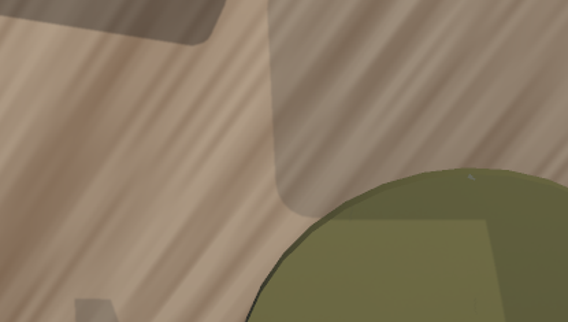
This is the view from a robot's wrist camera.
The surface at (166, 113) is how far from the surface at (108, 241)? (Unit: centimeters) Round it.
3 centimeters.
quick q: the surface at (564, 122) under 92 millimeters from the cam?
No.
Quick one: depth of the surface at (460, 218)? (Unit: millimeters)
188 millimeters.
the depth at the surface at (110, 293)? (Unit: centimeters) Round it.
20 centimeters.
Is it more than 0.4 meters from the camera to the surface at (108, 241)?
No.
